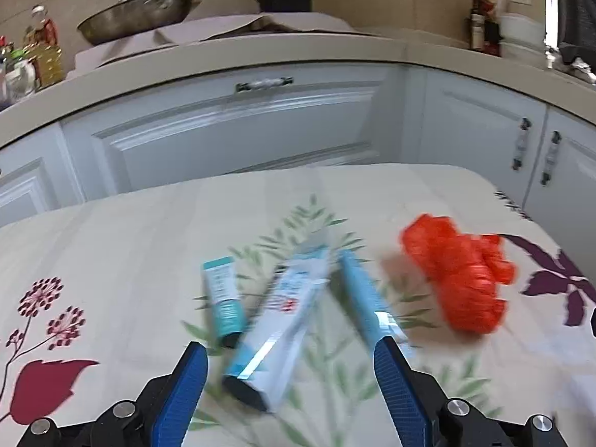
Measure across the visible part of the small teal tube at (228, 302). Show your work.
Actual size ≈ 2.0 cm
Edges: (210, 306), (240, 300)
Size in the image = √((240 − 210)² + (306 − 300)²) = 31 px
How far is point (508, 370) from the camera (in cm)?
14.8
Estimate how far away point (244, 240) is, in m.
0.260
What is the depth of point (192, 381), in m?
0.100
